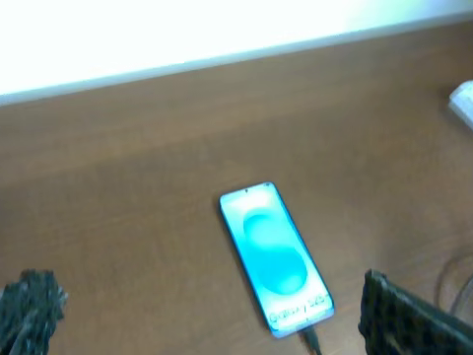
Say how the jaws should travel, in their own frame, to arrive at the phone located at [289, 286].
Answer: right 7.7cm, down 17.9cm, forward 18.3cm
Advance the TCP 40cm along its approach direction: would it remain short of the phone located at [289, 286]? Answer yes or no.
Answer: no
